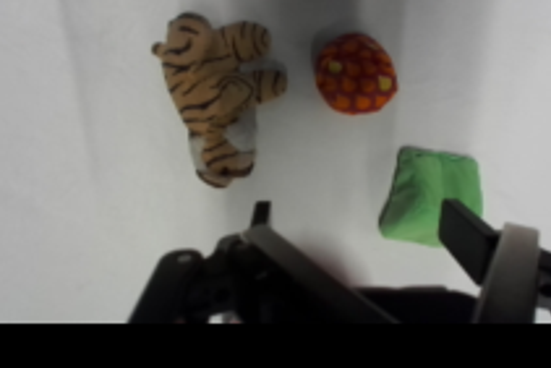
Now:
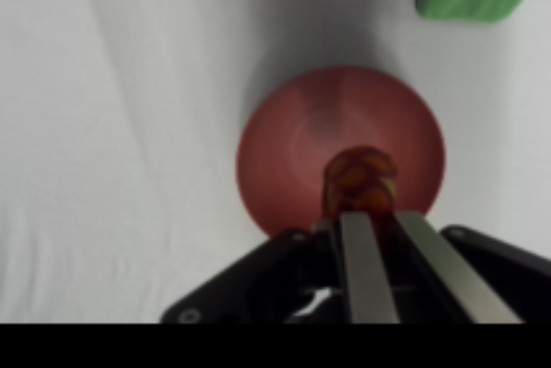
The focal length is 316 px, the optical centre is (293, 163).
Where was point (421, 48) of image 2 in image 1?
[379, 252]
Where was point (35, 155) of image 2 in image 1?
[22, 304]
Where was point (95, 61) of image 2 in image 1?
[99, 235]
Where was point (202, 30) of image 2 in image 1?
[201, 222]
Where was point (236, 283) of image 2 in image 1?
on the gripper
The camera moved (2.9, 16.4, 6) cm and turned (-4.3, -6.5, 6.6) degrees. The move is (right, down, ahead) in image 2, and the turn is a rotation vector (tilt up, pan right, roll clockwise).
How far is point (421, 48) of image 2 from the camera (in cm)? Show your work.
Match in image 1: (379, 252)
Lens distortion: small
Corrected for the turn = (379, 252) rotated by (4.3, 6.5, -6.6) degrees = (426, 217)
Shift in y = 217 - 48 = 169 px
Pixels from centre = 217 - 163 = 54 px
Depth = (focal length · move down - pixels from centre · move ahead) / shift = (316 · 16.4 - 54 · 6) / 169 = (5182.4 - 324) / 169 = 4858.4 / 169 = 28.7 cm
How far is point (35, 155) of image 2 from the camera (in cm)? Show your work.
Match in image 1: (22, 304)
Lens distortion: small
Corrected for the turn = (22, 304) rotated by (4.3, 6.5, -6.6) degrees = (100, 291)
Shift in y = 291 - 155 = 136 px
Pixels from centre = 291 - 163 = 128 px
Depth = (focal length · move down - pixels from centre · move ahead) / shift = (316 · 16.4 - 128 · 6) / 136 = (5182.4 - 768) / 136 = 4414.4 / 136 = 32.5 cm
